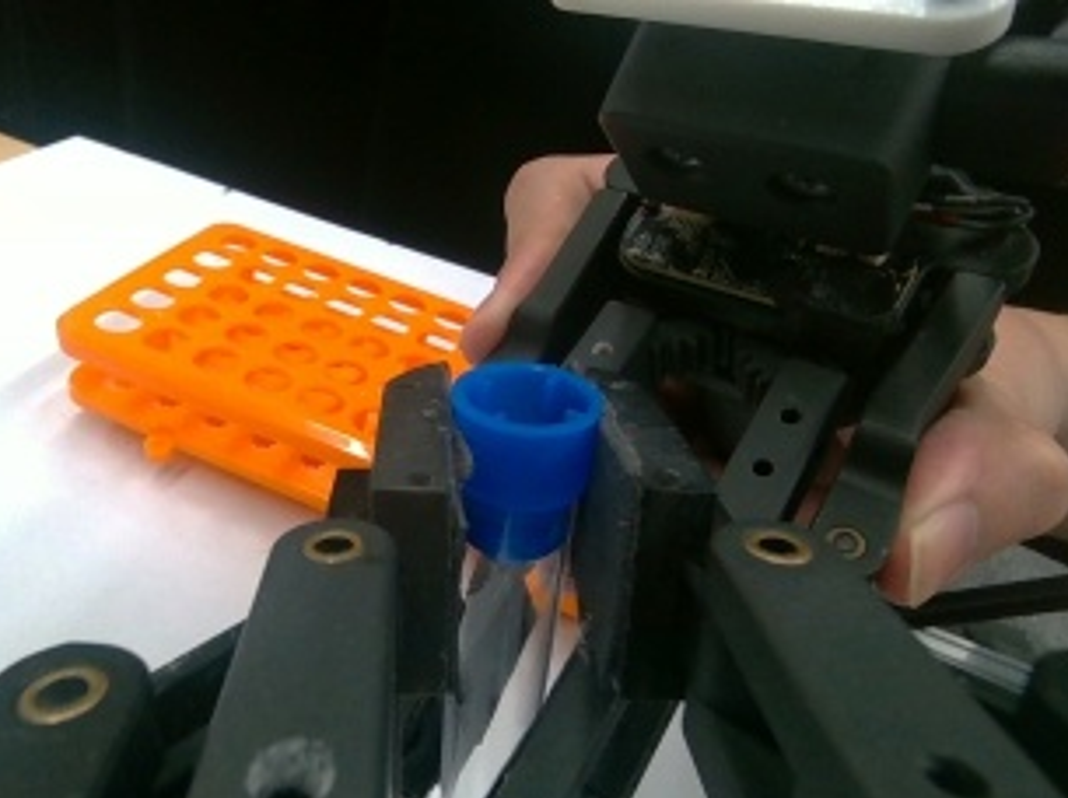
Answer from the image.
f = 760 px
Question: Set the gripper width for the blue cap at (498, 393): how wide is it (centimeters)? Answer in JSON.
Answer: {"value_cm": 1.4}

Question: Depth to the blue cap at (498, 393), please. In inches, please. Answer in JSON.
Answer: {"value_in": 4.2}

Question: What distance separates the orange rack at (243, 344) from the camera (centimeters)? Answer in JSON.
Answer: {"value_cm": 30.5}

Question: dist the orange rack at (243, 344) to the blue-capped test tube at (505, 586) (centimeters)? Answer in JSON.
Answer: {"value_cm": 23.1}

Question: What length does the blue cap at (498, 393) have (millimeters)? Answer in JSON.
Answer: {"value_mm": 27}

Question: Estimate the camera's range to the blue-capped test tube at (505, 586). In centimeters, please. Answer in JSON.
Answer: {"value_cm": 9.7}

